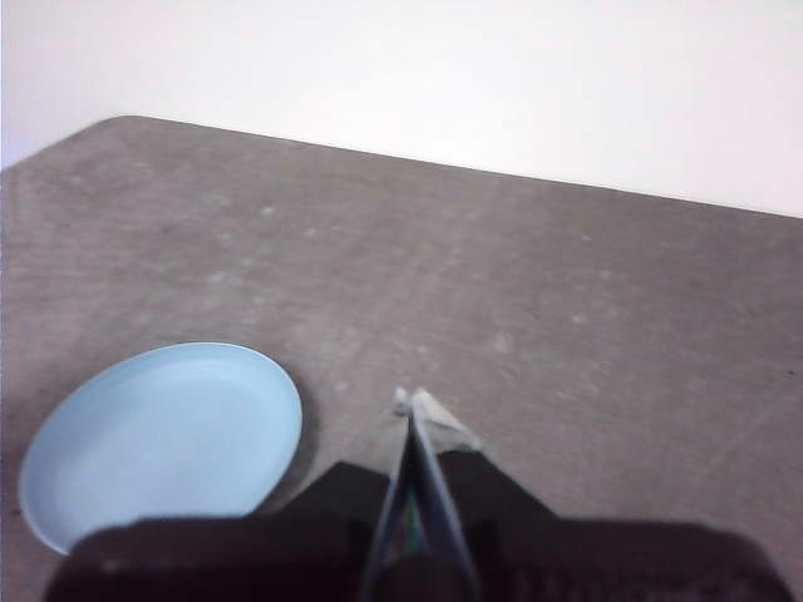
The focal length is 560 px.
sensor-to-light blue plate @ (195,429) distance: 46.3 cm
